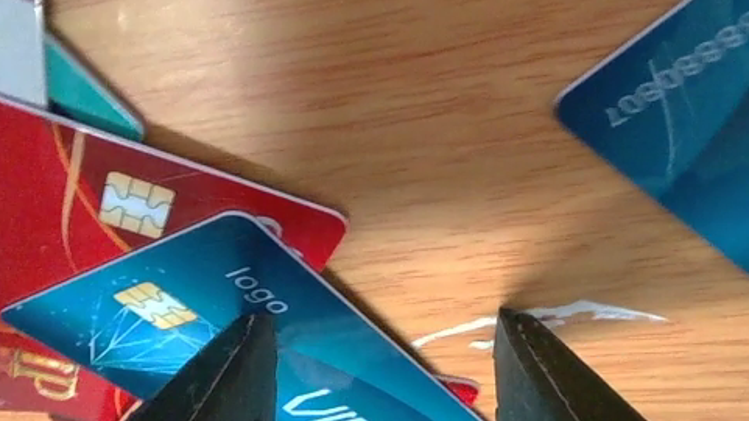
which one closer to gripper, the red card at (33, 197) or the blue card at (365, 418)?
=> blue card
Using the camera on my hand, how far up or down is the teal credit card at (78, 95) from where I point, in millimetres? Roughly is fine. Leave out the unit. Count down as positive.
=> -45
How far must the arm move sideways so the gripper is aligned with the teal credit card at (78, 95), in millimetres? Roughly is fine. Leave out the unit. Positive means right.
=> -35
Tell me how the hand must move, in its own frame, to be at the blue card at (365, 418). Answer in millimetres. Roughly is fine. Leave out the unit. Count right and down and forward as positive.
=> (-4, 27, 8)
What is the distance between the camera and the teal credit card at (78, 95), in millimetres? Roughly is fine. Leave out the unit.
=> 70
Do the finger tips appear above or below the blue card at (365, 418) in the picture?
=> above
